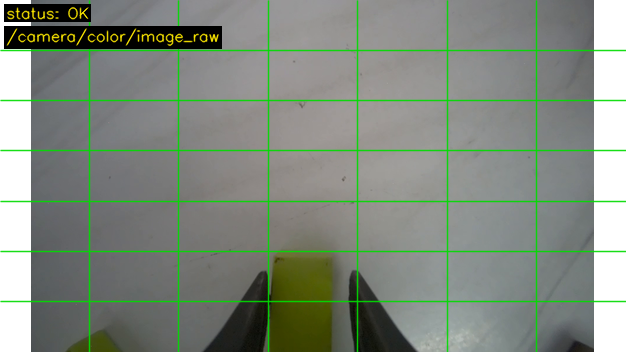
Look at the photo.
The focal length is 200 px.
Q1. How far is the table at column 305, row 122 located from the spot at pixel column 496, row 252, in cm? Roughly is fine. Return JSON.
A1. {"answer_cm": 13}

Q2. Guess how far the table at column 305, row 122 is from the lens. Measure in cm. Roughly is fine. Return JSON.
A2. {"answer_cm": 13}

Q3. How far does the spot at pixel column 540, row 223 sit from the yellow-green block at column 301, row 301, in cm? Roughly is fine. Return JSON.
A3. {"answer_cm": 13}

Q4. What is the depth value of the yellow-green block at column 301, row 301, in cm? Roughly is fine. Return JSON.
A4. {"answer_cm": 9}

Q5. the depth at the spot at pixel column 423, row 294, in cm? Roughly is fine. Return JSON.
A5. {"answer_cm": 10}

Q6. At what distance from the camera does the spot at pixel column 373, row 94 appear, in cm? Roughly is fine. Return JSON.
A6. {"answer_cm": 13}

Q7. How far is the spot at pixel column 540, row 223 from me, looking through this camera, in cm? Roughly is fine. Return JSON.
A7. {"answer_cm": 11}

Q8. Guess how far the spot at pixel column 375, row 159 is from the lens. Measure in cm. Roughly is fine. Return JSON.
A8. {"answer_cm": 12}

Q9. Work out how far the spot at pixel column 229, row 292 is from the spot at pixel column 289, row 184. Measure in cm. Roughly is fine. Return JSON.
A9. {"answer_cm": 6}

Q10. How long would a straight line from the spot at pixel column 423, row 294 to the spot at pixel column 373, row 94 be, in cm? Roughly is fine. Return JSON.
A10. {"answer_cm": 11}

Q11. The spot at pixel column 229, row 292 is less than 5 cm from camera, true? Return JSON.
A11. {"answer": false}

